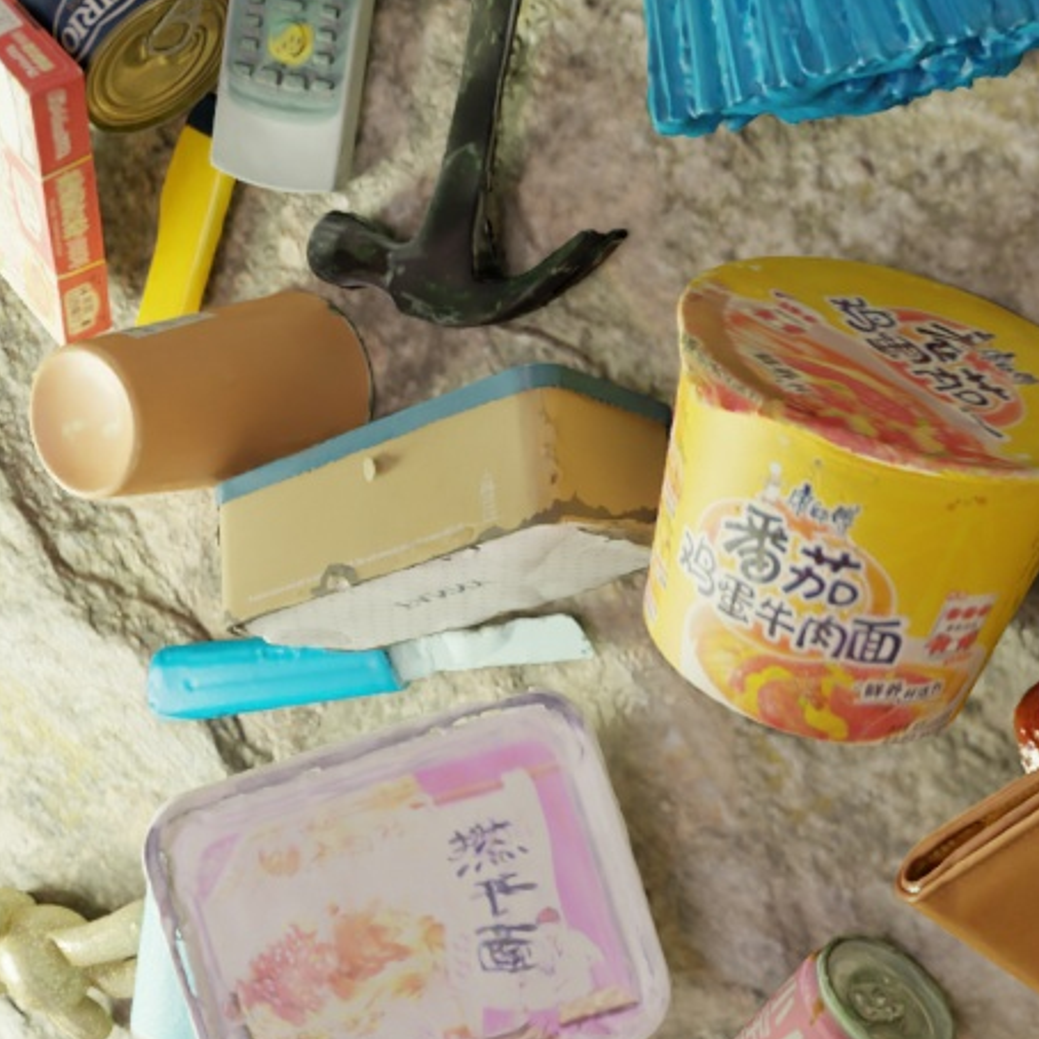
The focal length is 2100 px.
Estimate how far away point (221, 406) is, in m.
0.77
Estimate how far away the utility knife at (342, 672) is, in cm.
85.3
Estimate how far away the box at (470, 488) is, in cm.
76.2
